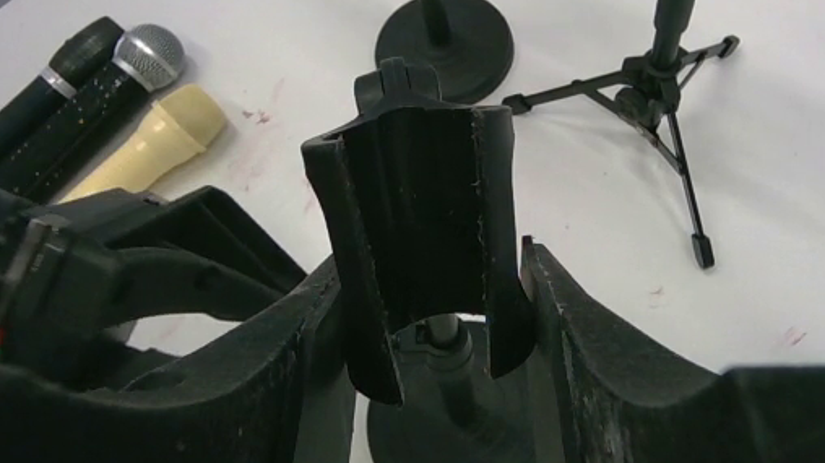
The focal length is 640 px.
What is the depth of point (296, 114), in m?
0.51
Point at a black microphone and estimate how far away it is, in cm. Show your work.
Position in the image: (148, 59)
Edges: (71, 99), (112, 139)
Size in pixels = sqrt((112 - 71)^2 + (139 - 99)^2) = 57 px
Physical size ≈ 4.2 cm
Depth = focal length * physical size / size in pixels = 640 * 4.2 / 57 = 47.2 cm
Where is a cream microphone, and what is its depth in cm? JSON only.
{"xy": [181, 124], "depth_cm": 46.4}
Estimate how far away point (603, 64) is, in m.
0.49
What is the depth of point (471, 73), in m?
0.49
